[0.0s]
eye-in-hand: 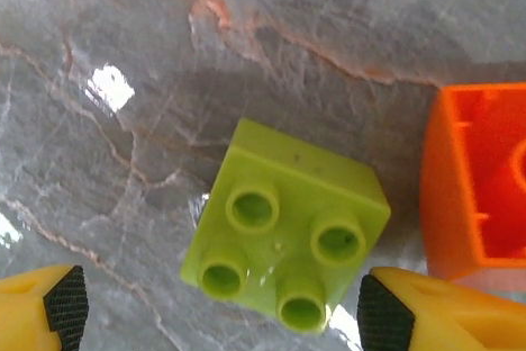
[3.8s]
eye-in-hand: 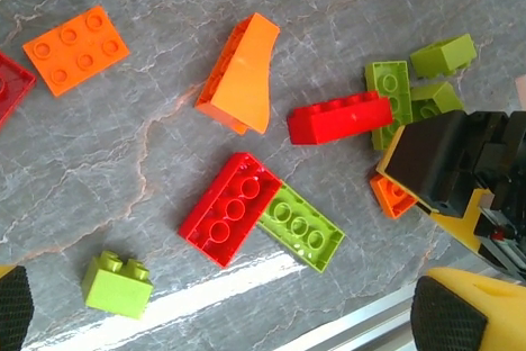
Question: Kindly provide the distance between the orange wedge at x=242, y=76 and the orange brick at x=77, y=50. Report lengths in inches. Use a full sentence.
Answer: distance from the orange wedge at x=242, y=76 to the orange brick at x=77, y=50 is roughly 3.7 inches

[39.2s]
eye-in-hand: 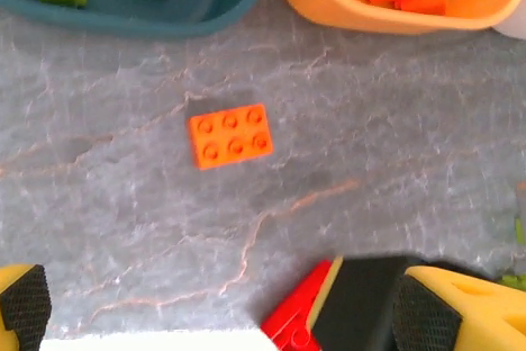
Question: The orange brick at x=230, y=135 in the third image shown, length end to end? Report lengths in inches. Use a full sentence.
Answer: Taking its longest dimension, the orange brick at x=230, y=135 in the third image shown measures about 2.0 inches.

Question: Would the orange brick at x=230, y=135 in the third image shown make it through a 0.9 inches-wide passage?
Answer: No.

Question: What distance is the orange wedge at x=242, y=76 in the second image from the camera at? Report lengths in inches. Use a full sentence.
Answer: Looking through the camera, the orange wedge at x=242, y=76 in the second image is about 10.2 inches away.

